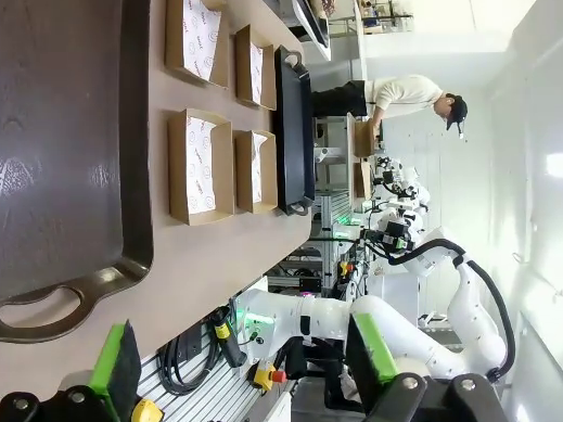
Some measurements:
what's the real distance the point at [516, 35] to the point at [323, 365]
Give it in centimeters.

Approximately 341.6 centimeters.

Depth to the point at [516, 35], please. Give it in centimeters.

Approximately 303.2 centimeters.

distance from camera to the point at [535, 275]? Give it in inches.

Approximately 115.9 inches.

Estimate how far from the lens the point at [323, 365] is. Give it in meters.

Approximately 2.803 meters.

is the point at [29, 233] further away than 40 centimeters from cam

No.

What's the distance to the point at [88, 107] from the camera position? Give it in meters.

Approximately 0.330 meters.

